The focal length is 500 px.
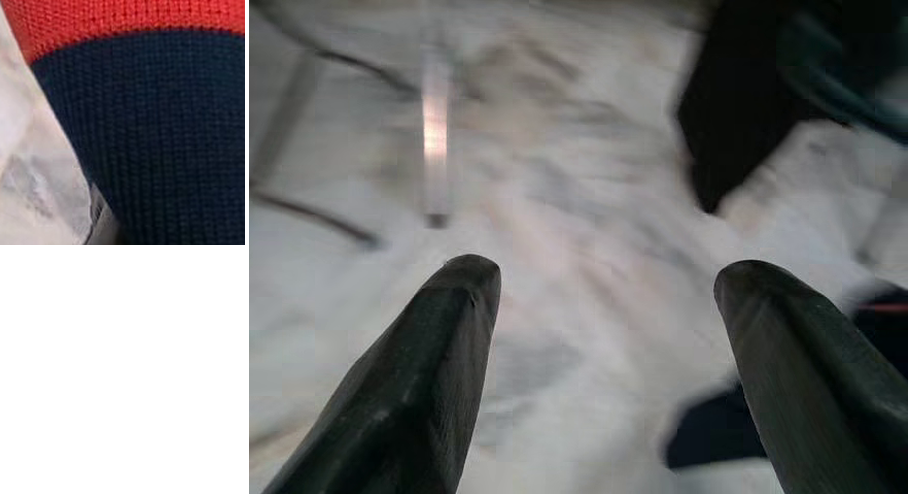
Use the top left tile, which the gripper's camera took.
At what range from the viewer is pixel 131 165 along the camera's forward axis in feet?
0.191

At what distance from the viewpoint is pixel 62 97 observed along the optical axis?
63 millimetres

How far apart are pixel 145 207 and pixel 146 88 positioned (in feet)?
0.046

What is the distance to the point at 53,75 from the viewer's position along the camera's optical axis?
6.3 cm

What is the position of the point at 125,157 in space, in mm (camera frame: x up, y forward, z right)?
(-4, 59, 0)

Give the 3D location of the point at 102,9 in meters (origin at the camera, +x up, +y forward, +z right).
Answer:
(0.013, 0.060, -0.002)

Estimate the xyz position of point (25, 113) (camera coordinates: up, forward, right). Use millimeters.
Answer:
(16, 902, -179)

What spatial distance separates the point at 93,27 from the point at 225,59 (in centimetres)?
1.6

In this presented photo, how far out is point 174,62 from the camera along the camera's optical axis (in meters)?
0.059

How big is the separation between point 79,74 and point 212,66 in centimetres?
1.6

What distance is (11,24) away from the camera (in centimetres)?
6.7

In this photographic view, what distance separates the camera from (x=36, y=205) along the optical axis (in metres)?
0.820

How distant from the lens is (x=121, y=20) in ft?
0.196

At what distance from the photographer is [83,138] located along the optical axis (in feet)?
0.205

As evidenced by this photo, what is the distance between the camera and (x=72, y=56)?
6.1cm
